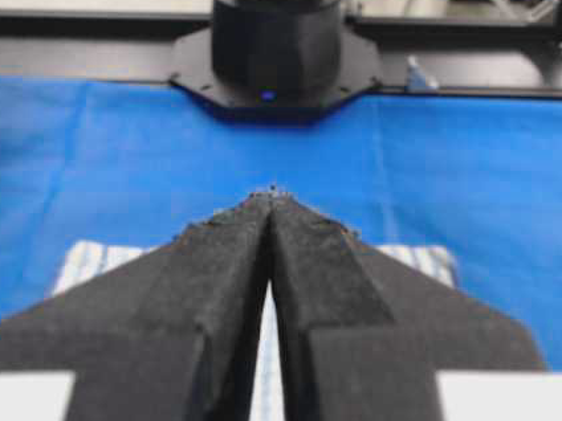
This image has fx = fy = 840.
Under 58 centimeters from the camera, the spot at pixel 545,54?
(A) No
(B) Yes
(A) No
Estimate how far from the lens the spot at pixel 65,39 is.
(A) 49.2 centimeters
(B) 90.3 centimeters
(B) 90.3 centimeters
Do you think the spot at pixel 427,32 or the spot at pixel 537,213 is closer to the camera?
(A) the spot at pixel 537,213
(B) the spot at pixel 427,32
(A) the spot at pixel 537,213
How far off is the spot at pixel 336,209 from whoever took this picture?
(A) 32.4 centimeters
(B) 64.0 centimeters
(B) 64.0 centimeters
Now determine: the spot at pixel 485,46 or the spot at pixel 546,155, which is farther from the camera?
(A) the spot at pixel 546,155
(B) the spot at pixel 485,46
(B) the spot at pixel 485,46
